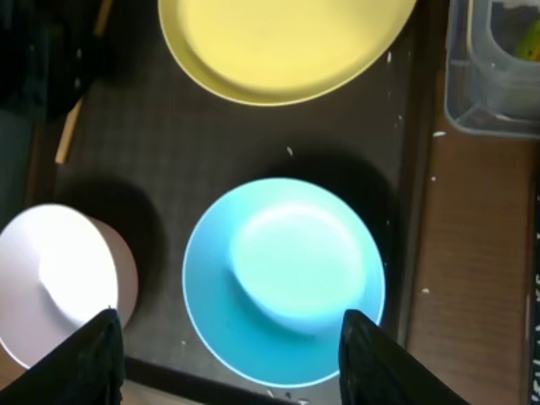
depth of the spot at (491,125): 28.0cm
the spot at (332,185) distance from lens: 30.4cm
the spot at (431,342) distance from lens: 28.6cm
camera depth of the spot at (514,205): 27.9cm
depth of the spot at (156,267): 33.4cm
